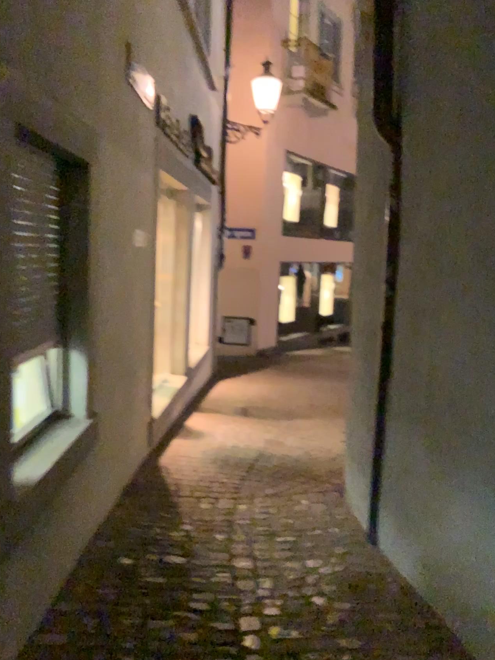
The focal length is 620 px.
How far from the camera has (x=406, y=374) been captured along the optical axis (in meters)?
2.76

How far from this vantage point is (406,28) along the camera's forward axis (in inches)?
105

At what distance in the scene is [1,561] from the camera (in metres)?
1.92

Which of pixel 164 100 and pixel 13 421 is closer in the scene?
pixel 13 421

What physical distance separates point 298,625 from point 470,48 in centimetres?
217

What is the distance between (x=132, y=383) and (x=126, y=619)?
1982 mm

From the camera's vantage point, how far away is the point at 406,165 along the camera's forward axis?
271cm

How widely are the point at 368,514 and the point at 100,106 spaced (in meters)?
2.44

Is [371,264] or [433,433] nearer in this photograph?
[433,433]

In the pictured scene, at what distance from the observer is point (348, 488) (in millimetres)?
3307

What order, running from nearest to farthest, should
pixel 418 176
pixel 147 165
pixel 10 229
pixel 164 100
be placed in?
pixel 10 229 → pixel 418 176 → pixel 147 165 → pixel 164 100

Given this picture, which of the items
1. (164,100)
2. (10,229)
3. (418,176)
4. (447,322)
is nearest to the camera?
(10,229)

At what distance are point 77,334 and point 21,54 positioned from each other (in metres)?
1.33

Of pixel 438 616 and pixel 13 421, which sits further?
pixel 13 421

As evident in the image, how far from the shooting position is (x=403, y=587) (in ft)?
8.80

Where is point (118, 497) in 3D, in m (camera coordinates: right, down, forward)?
(-0.77, 0.99, 3.72)

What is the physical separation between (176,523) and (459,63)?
2584 mm

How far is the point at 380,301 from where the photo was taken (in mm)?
3064

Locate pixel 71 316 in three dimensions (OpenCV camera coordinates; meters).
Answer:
(-0.81, -0.06, 2.85)

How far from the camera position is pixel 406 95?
8.74 ft

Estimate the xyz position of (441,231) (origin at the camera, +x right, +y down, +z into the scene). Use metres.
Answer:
(0.74, -0.38, 2.38)

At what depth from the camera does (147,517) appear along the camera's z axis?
343cm

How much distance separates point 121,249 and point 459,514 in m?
2.34
